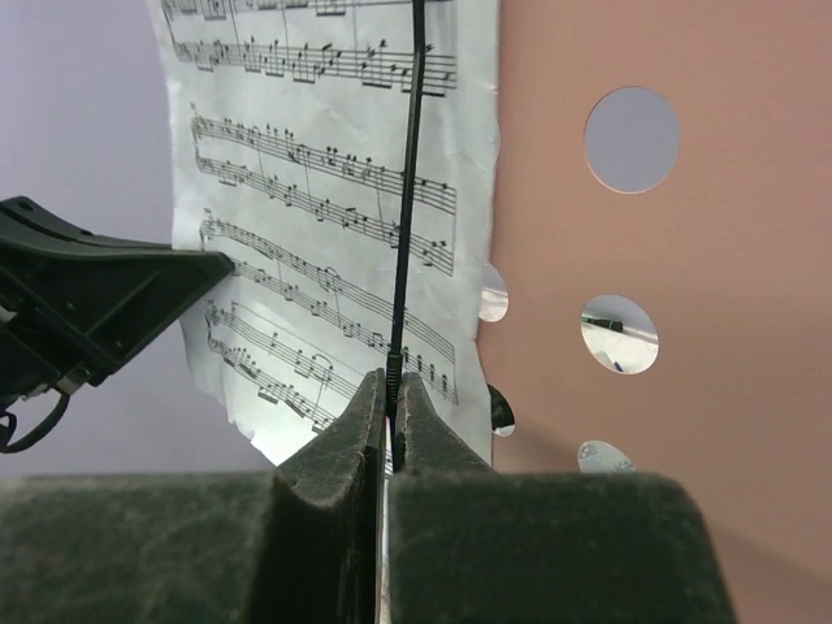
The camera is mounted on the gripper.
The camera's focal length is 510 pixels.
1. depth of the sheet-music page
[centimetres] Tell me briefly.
The distance between the lens and the sheet-music page is 18.6 cm.
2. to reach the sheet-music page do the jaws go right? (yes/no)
no
